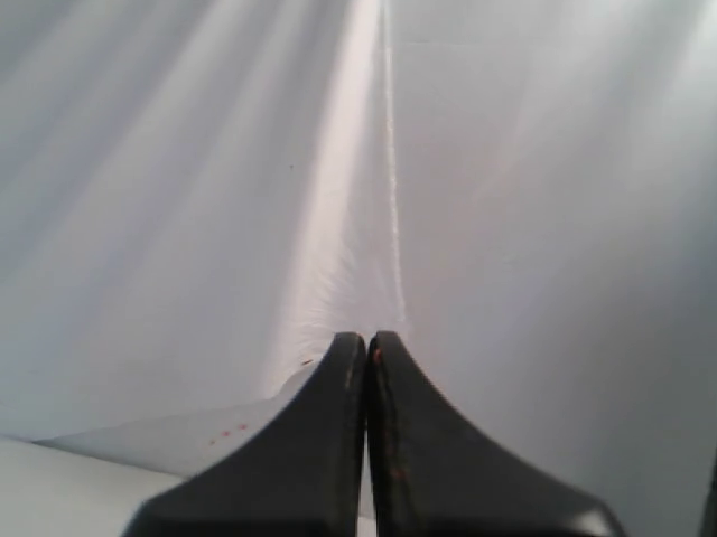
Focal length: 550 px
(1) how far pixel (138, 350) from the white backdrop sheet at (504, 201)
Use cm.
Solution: 53.8 centimetres or so.
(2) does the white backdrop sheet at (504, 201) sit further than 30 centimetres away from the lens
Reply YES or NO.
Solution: YES.
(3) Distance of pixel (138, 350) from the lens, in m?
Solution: About 0.775 metres.
